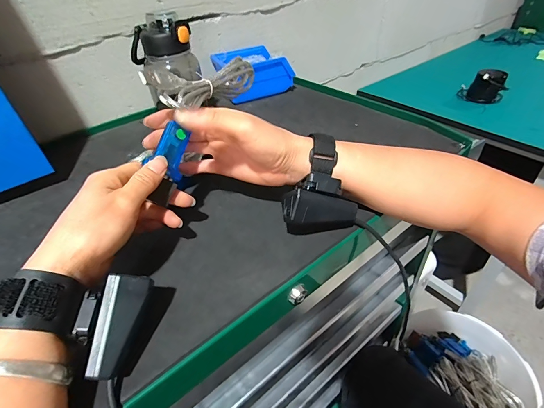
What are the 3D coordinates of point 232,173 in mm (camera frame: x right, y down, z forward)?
(-43, -33, 343)

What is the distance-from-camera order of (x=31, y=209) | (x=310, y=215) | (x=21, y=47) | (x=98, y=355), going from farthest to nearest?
(x=21, y=47) → (x=31, y=209) → (x=310, y=215) → (x=98, y=355)

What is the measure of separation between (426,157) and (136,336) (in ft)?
1.044

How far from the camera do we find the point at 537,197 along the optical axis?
0.295m

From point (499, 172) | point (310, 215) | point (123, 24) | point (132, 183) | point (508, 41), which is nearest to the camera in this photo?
point (132, 183)

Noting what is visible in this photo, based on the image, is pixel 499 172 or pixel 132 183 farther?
pixel 499 172

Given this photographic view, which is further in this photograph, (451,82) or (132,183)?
(451,82)

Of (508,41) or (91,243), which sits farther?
(508,41)

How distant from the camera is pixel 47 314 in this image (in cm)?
18.8

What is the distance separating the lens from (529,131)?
72.6 cm

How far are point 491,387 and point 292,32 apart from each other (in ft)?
3.120

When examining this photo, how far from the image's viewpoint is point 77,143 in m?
0.539

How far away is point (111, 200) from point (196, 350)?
0.435 feet

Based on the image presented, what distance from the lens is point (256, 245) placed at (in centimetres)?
31.6

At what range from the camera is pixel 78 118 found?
20.98 inches

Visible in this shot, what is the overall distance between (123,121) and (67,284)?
0.426m

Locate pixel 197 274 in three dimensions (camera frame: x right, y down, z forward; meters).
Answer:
(-0.071, 0.067, 0.295)

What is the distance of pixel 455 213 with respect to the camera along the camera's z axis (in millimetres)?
313

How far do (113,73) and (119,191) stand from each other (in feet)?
1.309

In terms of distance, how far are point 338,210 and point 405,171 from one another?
0.080 meters

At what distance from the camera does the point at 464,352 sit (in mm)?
817

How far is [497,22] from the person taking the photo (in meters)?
1.385

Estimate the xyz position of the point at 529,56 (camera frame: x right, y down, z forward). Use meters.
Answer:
(0.909, -0.522, 1.100)
